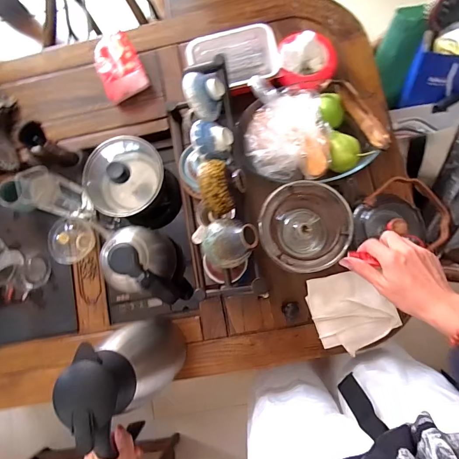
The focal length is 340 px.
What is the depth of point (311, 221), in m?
0.574
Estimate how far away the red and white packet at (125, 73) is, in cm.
74.2
